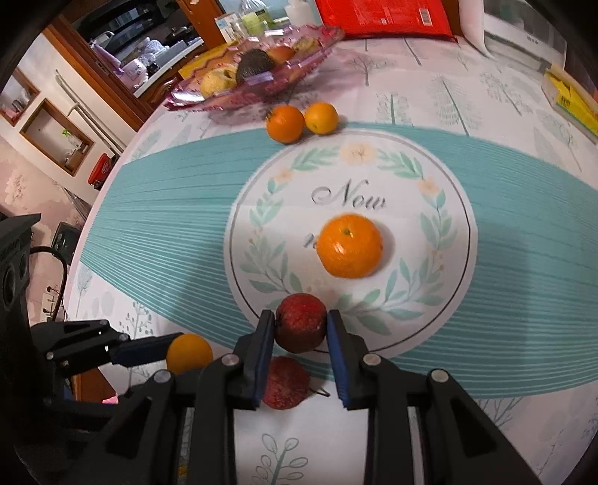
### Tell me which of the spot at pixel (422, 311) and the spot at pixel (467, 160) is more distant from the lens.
The spot at pixel (467, 160).

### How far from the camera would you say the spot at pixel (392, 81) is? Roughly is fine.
About 21 cm.

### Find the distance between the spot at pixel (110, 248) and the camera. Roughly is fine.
About 26 cm.

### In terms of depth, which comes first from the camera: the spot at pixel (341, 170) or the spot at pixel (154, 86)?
The spot at pixel (341, 170).

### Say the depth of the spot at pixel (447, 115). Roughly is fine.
About 17 cm.

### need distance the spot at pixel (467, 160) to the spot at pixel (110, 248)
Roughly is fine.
About 46 cm.

